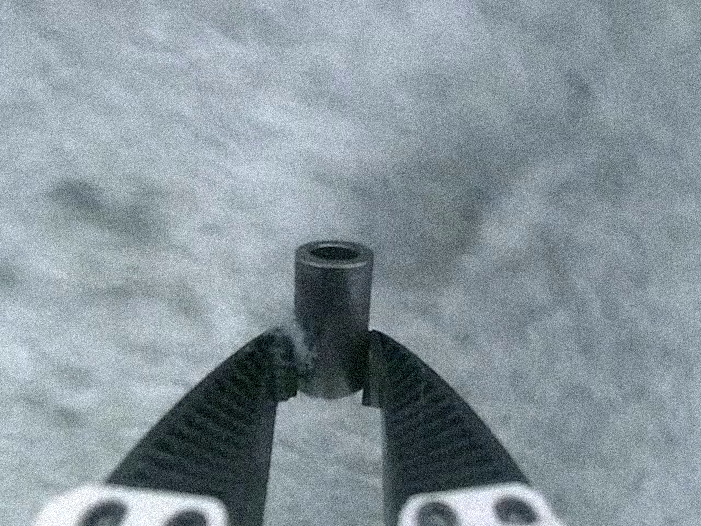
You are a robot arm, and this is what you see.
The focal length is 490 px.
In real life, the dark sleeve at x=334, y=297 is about four centimetres long.
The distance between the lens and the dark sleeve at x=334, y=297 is eleven centimetres.
